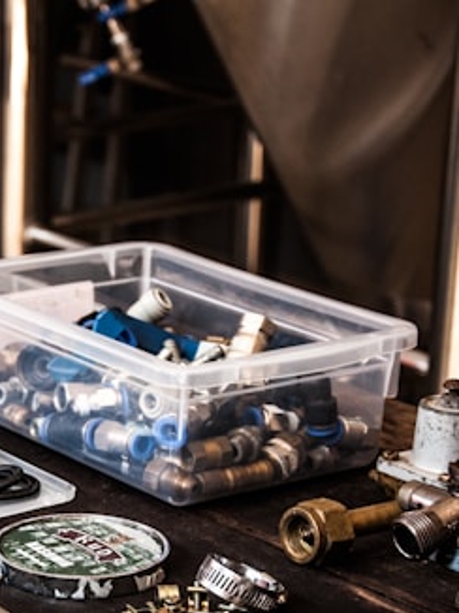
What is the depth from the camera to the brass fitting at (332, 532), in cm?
178.8
